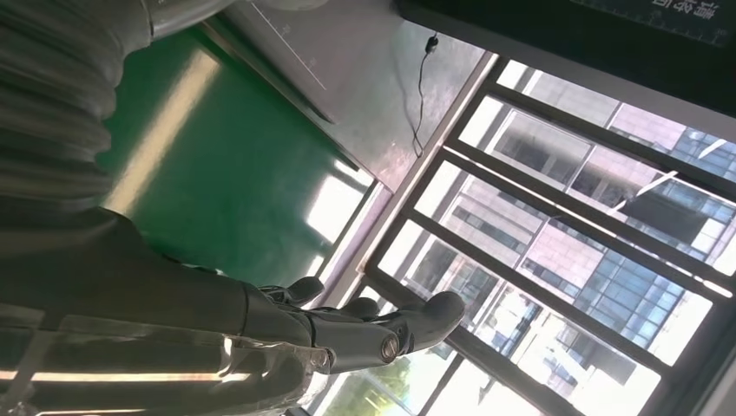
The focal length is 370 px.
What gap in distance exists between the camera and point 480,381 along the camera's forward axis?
2879mm

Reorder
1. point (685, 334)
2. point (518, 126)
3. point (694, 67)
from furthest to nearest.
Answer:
1. point (518, 126)
2. point (685, 334)
3. point (694, 67)

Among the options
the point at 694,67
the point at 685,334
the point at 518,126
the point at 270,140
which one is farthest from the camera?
the point at 518,126

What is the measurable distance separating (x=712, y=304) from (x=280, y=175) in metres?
3.266

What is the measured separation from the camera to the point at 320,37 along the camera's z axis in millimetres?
361

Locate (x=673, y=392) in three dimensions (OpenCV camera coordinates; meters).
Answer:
(1.977, 1.162, 2.389)

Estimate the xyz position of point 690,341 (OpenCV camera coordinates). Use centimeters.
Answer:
(215.9, 86.5, 246.8)

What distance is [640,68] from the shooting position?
0.318 metres

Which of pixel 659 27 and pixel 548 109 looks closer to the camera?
pixel 659 27

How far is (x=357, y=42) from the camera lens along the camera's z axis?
416mm

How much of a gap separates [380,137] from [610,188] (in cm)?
299.8

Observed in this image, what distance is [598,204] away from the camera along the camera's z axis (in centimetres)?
295.2

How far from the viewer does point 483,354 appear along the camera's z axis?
2913 mm

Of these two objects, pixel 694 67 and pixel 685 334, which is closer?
pixel 694 67

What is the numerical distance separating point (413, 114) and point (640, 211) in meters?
2.932

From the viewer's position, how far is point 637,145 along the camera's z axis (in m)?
2.978

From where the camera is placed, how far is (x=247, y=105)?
0.382m

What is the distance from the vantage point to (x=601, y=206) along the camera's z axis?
2943 millimetres

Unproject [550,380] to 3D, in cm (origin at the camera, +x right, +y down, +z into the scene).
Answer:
(135.8, 123.9, 273.5)

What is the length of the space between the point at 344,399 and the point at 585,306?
2023mm

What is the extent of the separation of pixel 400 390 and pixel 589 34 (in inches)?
122.15

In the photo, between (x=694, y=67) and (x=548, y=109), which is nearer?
(x=694, y=67)

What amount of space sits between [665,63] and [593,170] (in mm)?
3179
